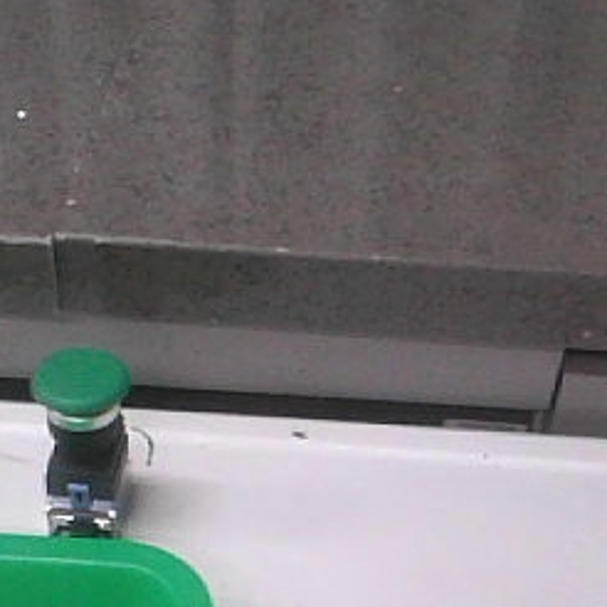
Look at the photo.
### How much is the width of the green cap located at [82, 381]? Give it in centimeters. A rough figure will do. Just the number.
4

